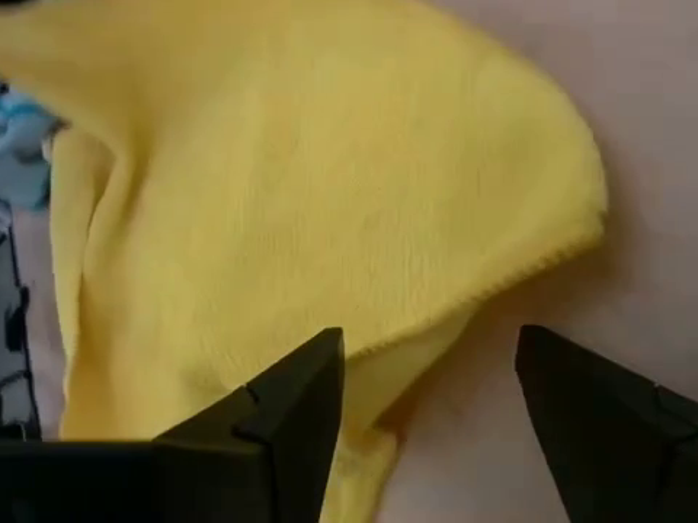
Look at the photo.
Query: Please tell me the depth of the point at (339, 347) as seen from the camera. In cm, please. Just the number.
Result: 9.6
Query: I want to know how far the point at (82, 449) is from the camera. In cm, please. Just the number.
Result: 3.7
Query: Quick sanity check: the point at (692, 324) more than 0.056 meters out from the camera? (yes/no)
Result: yes
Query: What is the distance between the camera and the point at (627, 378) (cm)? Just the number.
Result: 7.3
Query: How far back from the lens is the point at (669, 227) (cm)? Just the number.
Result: 9.3
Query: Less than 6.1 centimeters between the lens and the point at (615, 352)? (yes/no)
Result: no
